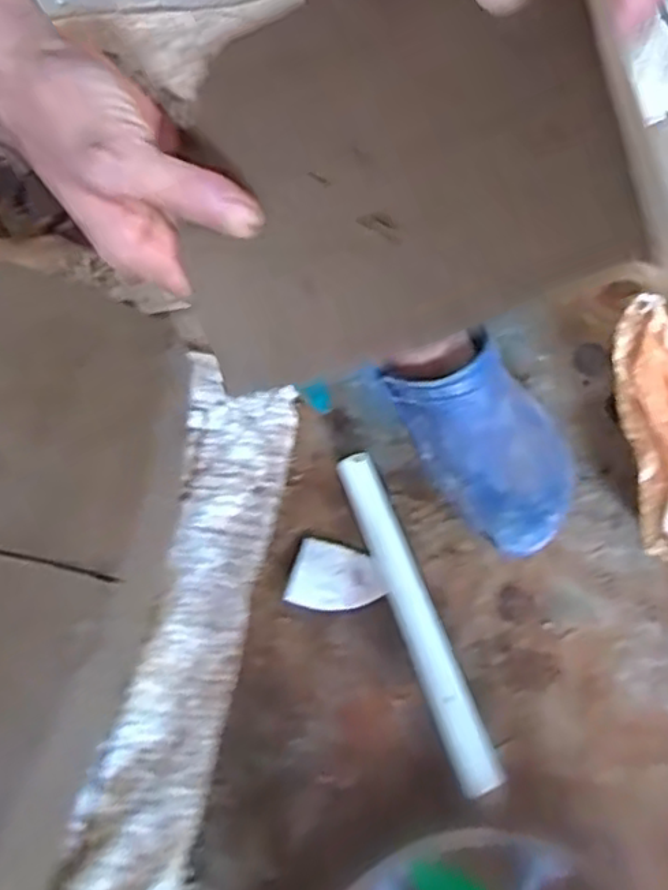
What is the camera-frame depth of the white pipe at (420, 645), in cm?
61.0
